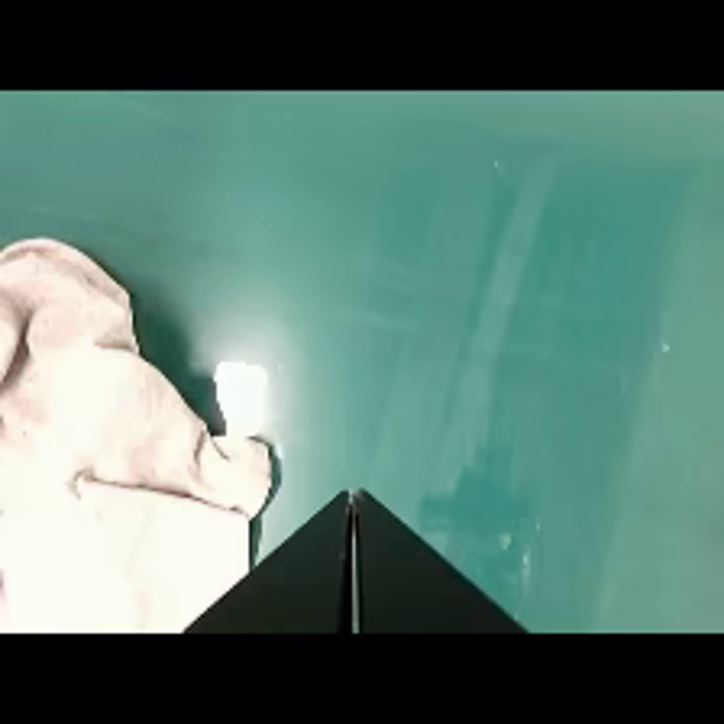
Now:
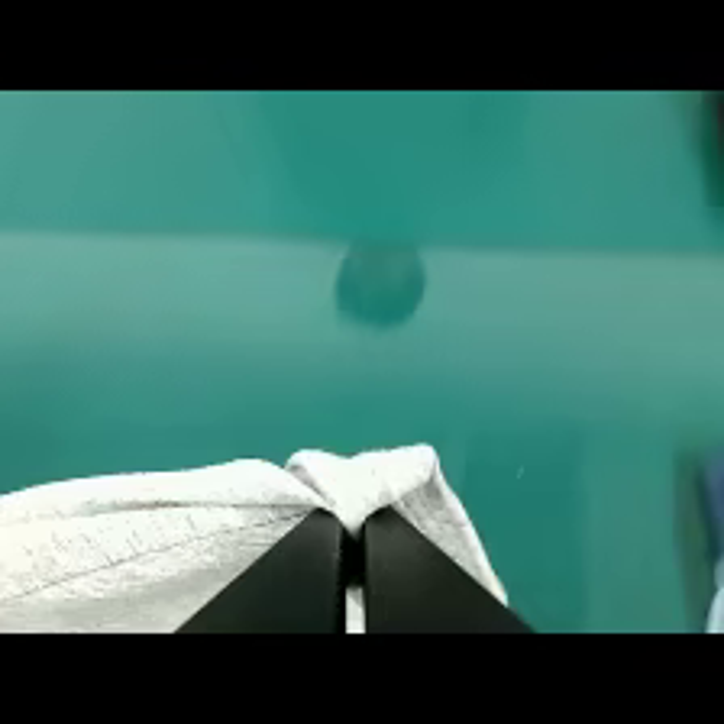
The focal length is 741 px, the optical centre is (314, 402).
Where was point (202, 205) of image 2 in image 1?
out of view
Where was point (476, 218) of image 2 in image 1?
out of view
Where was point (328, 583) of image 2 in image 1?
on the gripper
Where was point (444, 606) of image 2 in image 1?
on the gripper
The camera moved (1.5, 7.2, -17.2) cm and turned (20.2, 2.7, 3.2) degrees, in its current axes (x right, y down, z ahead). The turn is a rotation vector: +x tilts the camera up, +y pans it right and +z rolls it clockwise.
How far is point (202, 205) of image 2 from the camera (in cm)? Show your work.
In image 1: out of view, so can't triangulate
Depth by eye ~ 54.2 cm
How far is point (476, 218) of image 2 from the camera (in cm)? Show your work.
In image 1: out of view, so can't triangulate
Depth by eye ~ 54.3 cm
